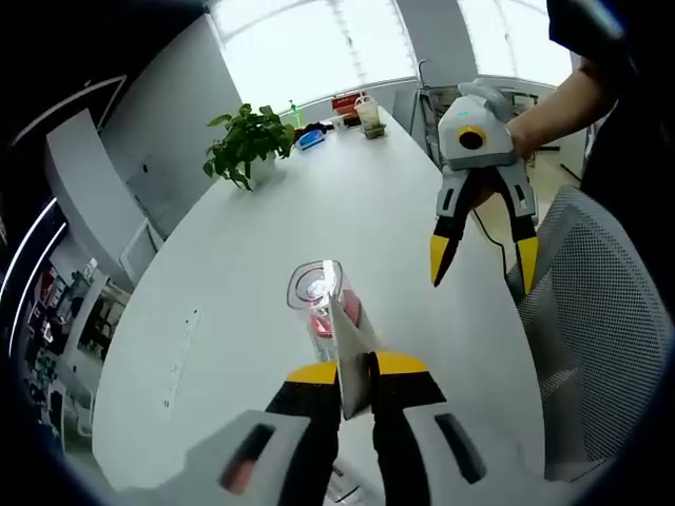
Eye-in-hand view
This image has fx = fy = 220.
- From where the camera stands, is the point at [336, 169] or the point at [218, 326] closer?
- The point at [218, 326] is the nearer one.
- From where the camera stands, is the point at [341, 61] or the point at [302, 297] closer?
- The point at [302, 297] is the nearer one.
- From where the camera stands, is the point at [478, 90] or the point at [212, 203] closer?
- The point at [478, 90] is the nearer one.
